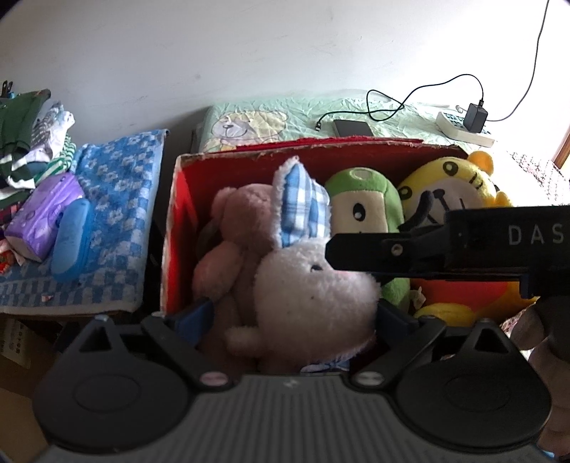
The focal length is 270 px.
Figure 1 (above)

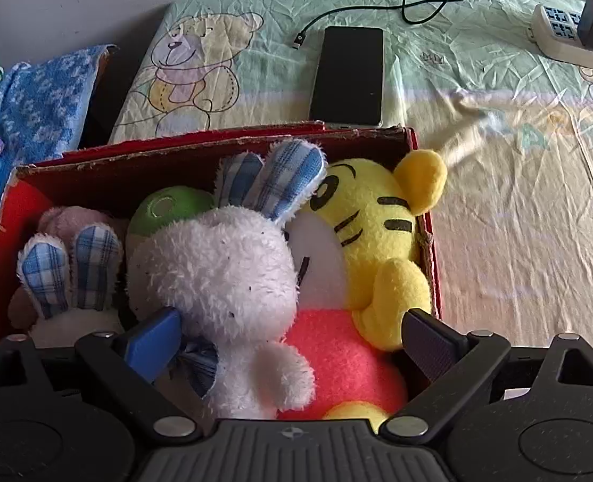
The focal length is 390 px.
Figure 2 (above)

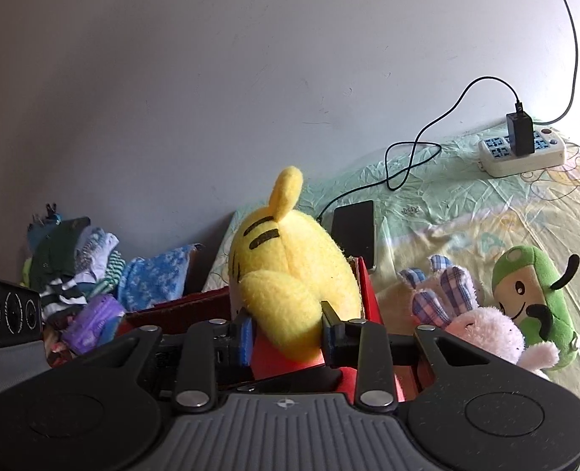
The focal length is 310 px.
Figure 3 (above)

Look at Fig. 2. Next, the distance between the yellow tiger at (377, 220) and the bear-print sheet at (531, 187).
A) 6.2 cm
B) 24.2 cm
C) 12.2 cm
B) 24.2 cm

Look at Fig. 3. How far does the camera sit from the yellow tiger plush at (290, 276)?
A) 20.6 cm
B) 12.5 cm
B) 12.5 cm

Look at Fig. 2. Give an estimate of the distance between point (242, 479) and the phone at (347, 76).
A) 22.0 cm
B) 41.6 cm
B) 41.6 cm

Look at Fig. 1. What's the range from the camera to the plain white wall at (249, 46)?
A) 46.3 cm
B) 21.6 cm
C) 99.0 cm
A) 46.3 cm

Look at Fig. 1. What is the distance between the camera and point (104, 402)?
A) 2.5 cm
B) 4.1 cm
B) 4.1 cm

